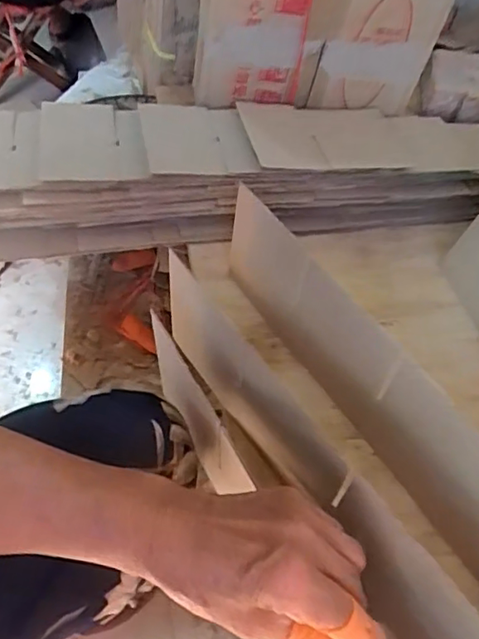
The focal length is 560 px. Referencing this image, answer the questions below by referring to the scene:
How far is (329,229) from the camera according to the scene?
2.327 ft

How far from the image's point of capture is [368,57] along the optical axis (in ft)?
2.316

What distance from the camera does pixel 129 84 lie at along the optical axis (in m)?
1.071

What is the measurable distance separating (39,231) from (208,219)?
0.194 m

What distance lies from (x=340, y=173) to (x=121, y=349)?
1.104ft

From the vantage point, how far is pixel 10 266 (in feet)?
3.461

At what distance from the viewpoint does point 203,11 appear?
2.472ft

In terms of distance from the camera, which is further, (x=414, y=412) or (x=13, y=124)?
(x=13, y=124)

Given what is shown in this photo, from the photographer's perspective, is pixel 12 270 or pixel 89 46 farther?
pixel 89 46

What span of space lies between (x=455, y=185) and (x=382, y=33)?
20.6 centimetres

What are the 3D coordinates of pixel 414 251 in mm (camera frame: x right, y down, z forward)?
(217, -86, 714)

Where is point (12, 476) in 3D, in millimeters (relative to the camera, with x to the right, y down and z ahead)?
(-126, 87, 308)

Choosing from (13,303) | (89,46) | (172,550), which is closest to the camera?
(172,550)

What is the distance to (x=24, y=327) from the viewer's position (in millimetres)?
994

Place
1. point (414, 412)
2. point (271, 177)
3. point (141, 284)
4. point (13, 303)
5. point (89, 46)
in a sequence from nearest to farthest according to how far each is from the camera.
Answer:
point (414, 412), point (271, 177), point (141, 284), point (13, 303), point (89, 46)

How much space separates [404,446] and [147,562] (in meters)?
0.268

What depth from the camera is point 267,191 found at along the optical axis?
2.119 feet

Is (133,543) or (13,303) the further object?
(13,303)

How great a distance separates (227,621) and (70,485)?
4.24 inches

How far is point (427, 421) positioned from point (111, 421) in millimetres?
239

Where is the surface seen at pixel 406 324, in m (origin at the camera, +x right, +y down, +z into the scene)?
(0.185, 0.005, 0.644)

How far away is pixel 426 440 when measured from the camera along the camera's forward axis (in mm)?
456

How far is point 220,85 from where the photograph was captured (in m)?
0.722
